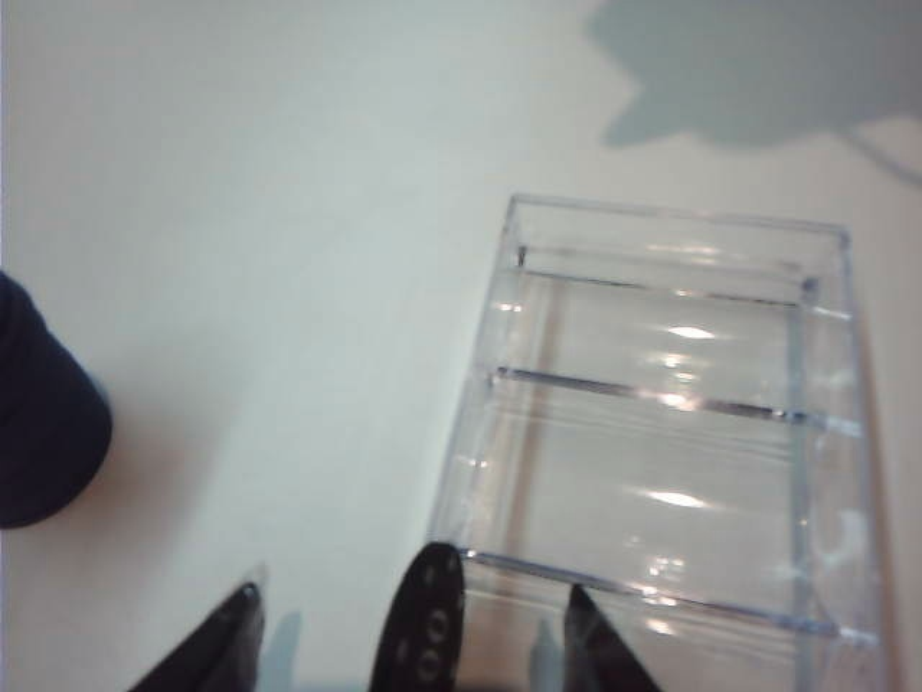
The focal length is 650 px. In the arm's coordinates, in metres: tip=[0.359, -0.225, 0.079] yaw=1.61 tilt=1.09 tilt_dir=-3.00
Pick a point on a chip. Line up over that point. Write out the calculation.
Chip: at (425, 626)
Spot straight below the gripper: (417, 616)
Offset right in the picture ≈ 0.000 m
Offset up in the picture ≈ 0.000 m
Picture right, in the arm's axes = (cos(yaw), sin(yaw)) = (cos(1.61), sin(1.61)) = (-0.039, 0.999)
Picture up, in the arm's axes = (-sin(yaw), cos(yaw)) = (-0.999, -0.039)
Move = offset right × picture right + offset up × picture up = 0.000 × (-0.039, 0.999) + 0.000 × (-0.999, -0.039) = (0.000, 0.000) m
Goal = tip + move = (0.359, -0.225) + (0.000, 0.000) = (0.359, -0.225) m
Distance to move = √(0.000² + 0.000²) = 0.000 m
Already lined up (within 0.02 m)? 0.000 < 0.02, so yes
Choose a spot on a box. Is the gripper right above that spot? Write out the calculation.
Box: at (677, 433)
Spot straight below the gripper: (417, 616)
Offset right in the picture ≈ 0.047 m
Offset up in the picture ≈ 0.046 m
Picture right, in the arm's axes = (cos(yaw), sin(yaw)) = (cos(1.61), sin(1.61)) = (-0.039, 0.999)
Picture up, in the arm's axes = (-sin(yaw), cos(yaw)) = (-0.999, -0.039)
Move = offset right × picture right + offset up × picture up = 0.047 × (-0.039, 0.999) + 0.046 × (-0.999, -0.039) = (-0.048, 0.045) m
Goal = tip + move = (0.359, -0.225) + (-0.048, 0.045) = (0.311, -0.180) m
Distance to move = √((-0.048)² + 0.045²) = 0.066 m
Lined up (within 0.02 m)? 0.066 ≥ 0.02, so no
